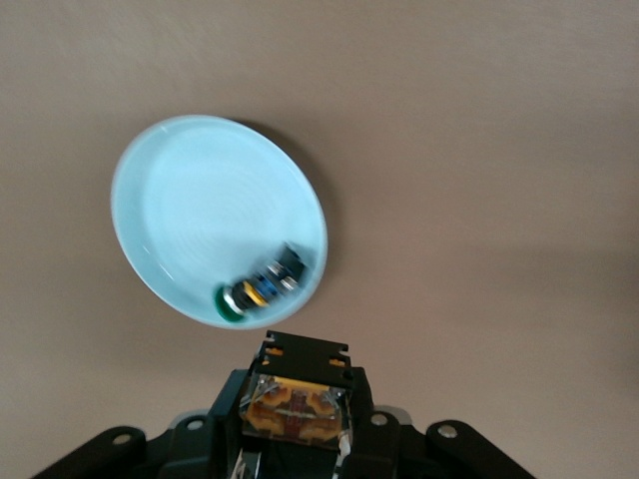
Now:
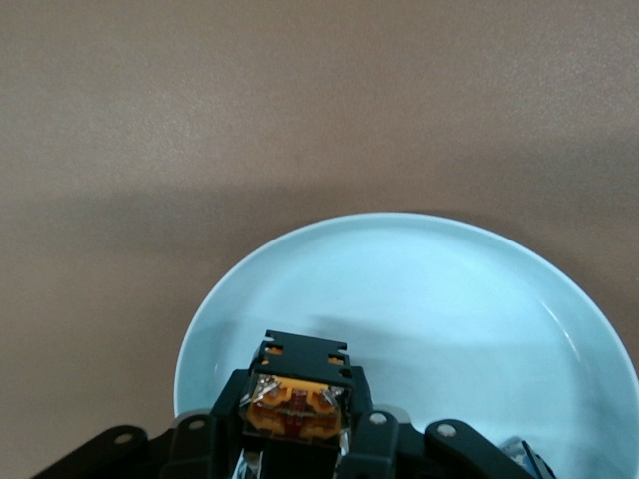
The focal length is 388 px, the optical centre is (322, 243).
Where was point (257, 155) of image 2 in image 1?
[153, 81]
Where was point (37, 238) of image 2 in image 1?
[36, 118]
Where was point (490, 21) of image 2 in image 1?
[261, 22]
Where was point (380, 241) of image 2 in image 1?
[213, 133]
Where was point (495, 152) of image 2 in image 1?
[266, 90]
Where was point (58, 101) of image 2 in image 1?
[44, 38]
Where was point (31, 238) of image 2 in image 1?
[33, 118]
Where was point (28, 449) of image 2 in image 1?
[38, 244]
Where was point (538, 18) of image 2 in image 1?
[282, 24]
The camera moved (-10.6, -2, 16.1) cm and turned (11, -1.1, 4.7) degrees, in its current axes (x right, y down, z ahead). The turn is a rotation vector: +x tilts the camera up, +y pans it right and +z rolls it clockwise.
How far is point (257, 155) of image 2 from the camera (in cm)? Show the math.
Match in image 1: (153, 81)
Lens distortion: small
With the camera's turn undone = (153, 81) rotated by (-11, 1.1, -4.7) degrees = (162, 177)
Disparity in x = 162 - 257 = -95 px
Pixels from centre = 162 - 322 = -160 px
Depth = (focal length · move right - pixels from centre · move ahead) / disparity = (388 · (-10.6) - (-160) · 16.1) / (-95) = (-4112.8 - (-2576)) / (-95) = -1536.8 / (-95) = 16.2 cm
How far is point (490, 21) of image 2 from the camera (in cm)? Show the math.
Match in image 1: (261, 22)
Lens distortion: small
With the camera's turn undone = (261, 22) rotated by (-11, 1.1, -4.7) degrees = (260, 117)
Disparity in x = 260 - 490 = -230 px
Pixels from centre = 260 - 322 = -62 px
Depth = (focal length · move right - pixels from centre · move ahead) / disparity = (388 · (-10.6) - (-62) · 16.1) / (-230) = (-4112.8 - (-998.2)) / (-230) = -3114.6 / (-230) = 13.5 cm
